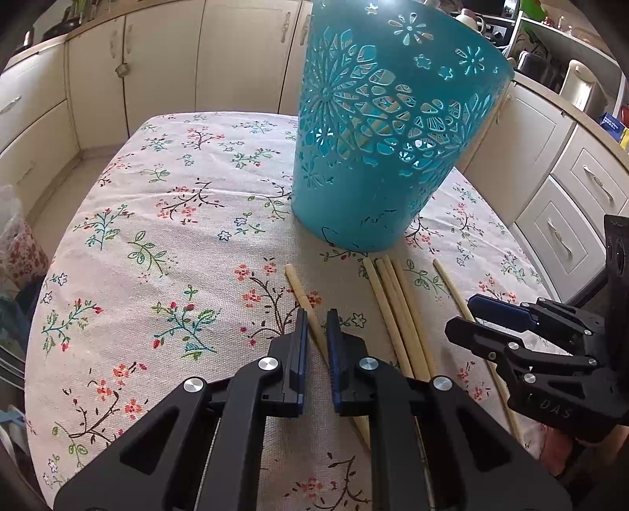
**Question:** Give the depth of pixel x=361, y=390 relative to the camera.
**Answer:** 2.8in

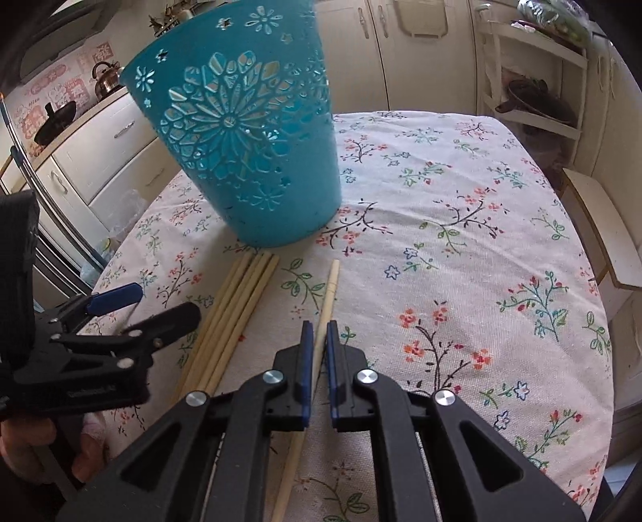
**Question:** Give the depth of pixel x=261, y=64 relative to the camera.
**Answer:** 2.8in

